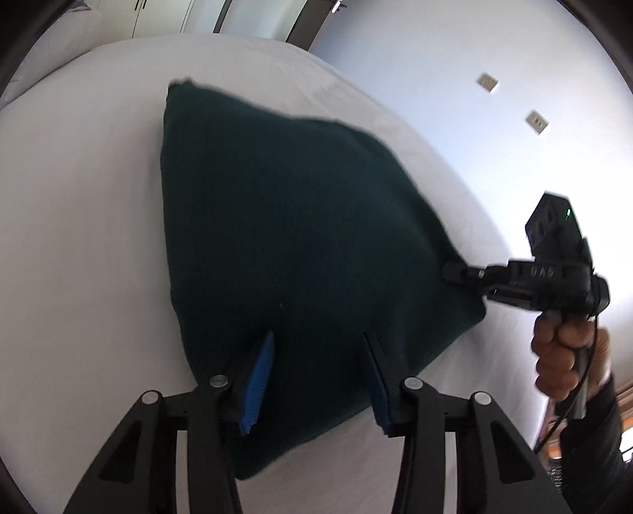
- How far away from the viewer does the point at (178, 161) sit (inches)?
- ~5.6 in
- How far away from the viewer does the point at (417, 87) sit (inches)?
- ~35.0 in
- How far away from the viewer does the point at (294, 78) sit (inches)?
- ~15.3 in
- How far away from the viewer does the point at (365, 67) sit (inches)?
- ~39.9 in
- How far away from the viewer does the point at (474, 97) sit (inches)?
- ~28.6 in
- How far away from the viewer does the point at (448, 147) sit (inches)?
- ~36.8 in
